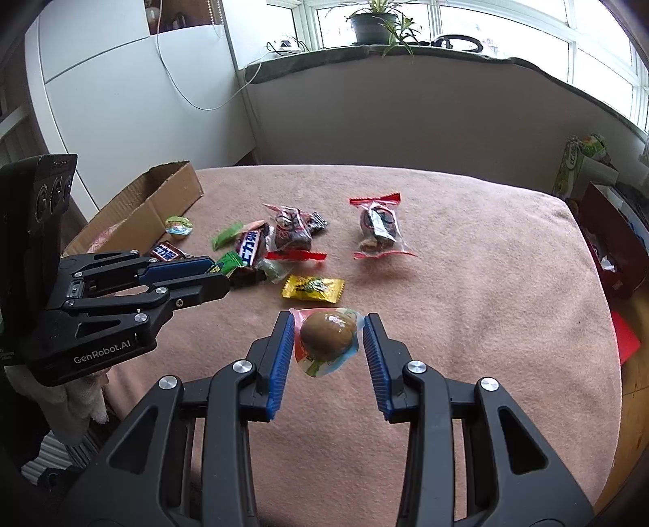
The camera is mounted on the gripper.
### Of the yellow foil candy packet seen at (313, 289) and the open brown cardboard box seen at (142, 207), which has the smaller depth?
The yellow foil candy packet

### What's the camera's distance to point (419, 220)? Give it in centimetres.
25.1 centimetres

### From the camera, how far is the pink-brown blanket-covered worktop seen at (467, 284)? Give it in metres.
0.186 metres

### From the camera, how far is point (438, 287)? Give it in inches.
7.5 inches

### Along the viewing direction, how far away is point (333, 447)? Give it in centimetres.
12.0 centimetres

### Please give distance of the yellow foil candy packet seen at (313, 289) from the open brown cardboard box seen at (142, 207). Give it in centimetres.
25.8 centimetres

